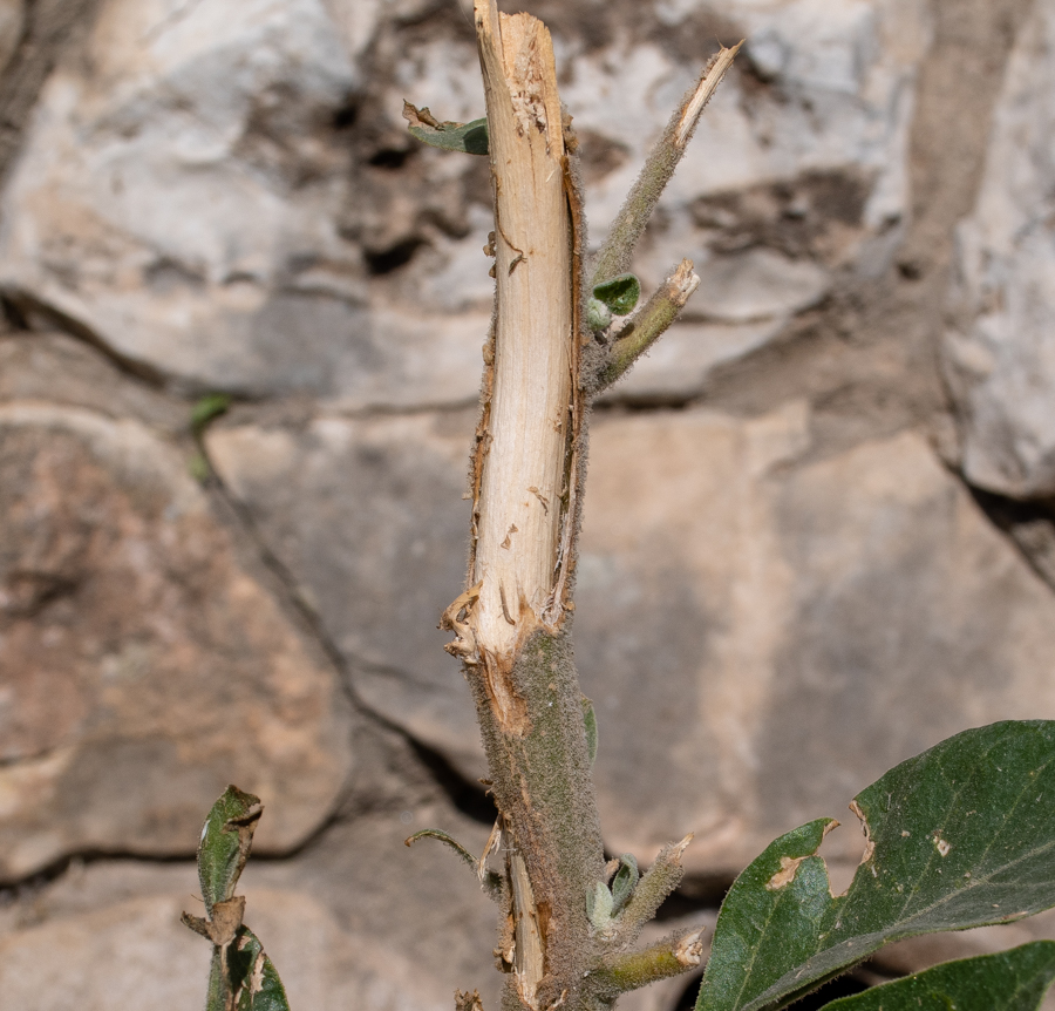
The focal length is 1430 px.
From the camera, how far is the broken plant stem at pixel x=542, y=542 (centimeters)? 17 centimeters
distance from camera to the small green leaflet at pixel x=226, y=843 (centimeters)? 18 centimeters
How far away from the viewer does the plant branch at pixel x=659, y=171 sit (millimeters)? 173 millimeters
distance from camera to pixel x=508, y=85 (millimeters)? 164 millimeters
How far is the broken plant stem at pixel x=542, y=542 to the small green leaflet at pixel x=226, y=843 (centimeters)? 6 centimeters
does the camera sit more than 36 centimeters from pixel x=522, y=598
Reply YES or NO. NO
